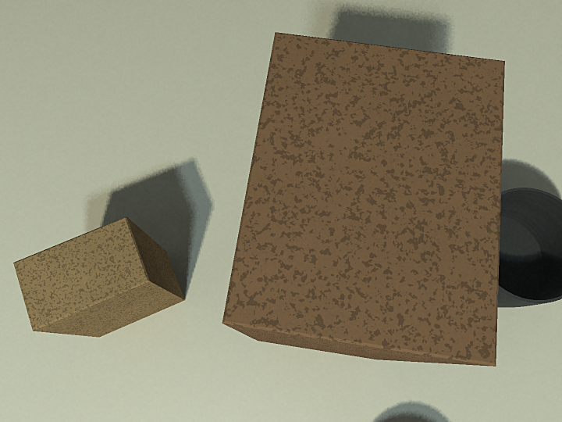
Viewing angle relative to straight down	16 deg
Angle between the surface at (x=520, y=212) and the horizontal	87 deg
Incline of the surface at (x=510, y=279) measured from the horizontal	0 deg
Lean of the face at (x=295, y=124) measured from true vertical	90 deg
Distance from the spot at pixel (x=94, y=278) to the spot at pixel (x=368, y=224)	6.3 inches
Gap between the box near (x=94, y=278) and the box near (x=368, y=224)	2.1 inches
